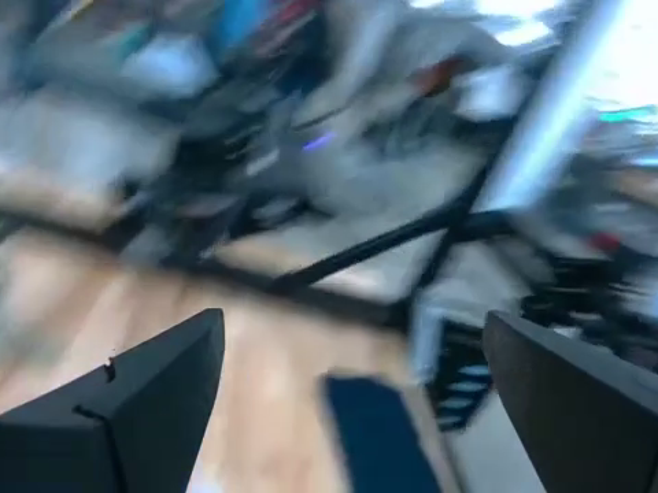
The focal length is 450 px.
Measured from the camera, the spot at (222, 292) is 72.3 centimetres away.
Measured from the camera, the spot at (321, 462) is 51.5 centimetres away.
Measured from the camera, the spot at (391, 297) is 93.9 centimetres away.
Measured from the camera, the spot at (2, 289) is 53.6 centimetres away.
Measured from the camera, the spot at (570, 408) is 7.7 centimetres away.
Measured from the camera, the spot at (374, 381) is 68.5 centimetres away.
